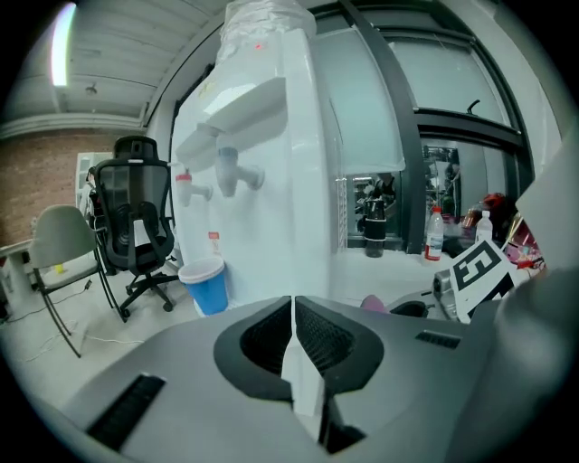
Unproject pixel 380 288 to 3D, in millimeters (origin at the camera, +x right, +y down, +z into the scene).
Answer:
(285, 183, 374)

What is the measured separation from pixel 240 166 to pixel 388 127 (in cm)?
81.9

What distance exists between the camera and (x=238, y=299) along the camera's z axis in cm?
21.8

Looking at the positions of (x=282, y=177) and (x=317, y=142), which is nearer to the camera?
(x=317, y=142)

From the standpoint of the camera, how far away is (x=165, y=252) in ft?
2.30

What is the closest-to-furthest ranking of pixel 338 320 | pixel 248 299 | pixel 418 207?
pixel 338 320, pixel 248 299, pixel 418 207

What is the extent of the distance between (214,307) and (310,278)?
170 mm

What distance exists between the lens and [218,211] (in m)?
0.20

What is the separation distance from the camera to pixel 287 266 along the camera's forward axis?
0.530 feet

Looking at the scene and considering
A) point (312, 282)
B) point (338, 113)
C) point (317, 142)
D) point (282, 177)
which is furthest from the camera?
point (338, 113)

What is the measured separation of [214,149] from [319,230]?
20.7 centimetres

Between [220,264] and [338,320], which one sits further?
[220,264]

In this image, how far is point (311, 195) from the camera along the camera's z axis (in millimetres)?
103

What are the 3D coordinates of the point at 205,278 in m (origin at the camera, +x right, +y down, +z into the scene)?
(-0.115, 0.064, 0.160)

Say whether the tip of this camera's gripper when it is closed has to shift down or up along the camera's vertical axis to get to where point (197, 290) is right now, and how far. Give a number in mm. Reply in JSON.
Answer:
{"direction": "down", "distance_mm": 30}

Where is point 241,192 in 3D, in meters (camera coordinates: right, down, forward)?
(-0.067, -0.052, 0.171)

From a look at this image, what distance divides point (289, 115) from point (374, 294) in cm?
46.7

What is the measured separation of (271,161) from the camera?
0.14 metres

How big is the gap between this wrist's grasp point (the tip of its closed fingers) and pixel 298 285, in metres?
0.01

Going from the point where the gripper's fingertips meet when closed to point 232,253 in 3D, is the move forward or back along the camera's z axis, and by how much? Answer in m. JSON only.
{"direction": "forward", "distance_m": 0.091}

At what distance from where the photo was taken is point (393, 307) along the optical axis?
0.16 m

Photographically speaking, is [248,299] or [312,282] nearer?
[312,282]

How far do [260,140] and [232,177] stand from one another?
0.07 meters

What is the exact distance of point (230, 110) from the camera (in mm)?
122

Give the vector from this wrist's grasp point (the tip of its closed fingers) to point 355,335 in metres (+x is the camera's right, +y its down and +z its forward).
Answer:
(0.022, -0.005, -0.060)

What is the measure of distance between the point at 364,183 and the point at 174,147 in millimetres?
817

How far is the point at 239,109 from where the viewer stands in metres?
0.12
